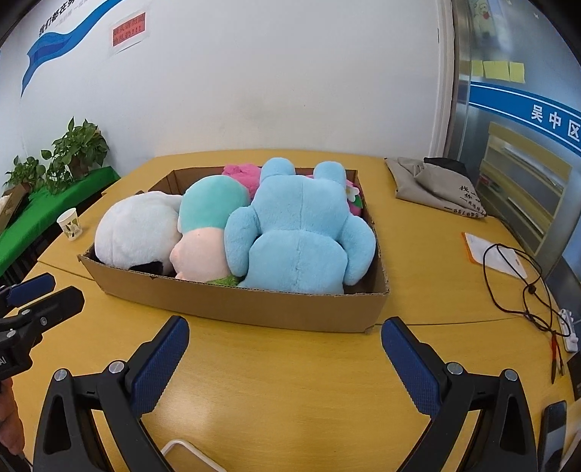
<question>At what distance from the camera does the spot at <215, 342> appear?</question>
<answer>10.2 inches.</answer>
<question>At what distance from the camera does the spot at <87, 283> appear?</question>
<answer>12.6 inches.</answer>
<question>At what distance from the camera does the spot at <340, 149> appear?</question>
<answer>34.4 inches.</answer>
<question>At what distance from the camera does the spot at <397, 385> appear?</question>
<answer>8.2 inches.</answer>
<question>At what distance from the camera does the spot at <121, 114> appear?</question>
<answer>29.1 inches.</answer>
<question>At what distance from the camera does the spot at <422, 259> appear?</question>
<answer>14.9 inches.</answer>
